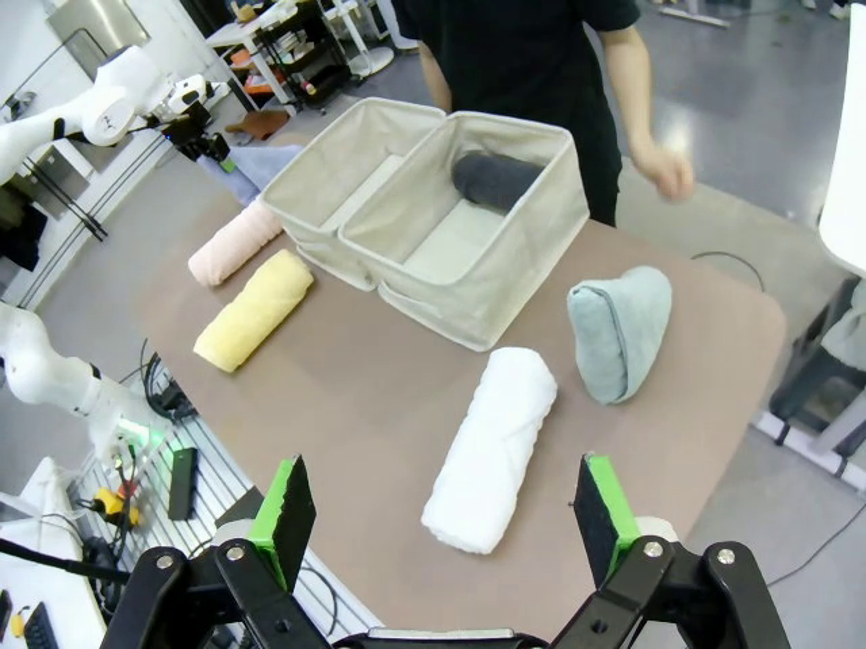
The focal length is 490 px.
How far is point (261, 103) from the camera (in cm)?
332.4
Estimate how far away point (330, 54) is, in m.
2.912
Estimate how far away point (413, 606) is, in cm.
49.6
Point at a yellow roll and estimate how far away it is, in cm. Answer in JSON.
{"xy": [272, 294], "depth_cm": 74.7}
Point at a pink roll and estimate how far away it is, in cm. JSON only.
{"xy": [245, 235], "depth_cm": 87.2}
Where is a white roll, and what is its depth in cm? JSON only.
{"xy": [467, 514], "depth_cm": 46.0}
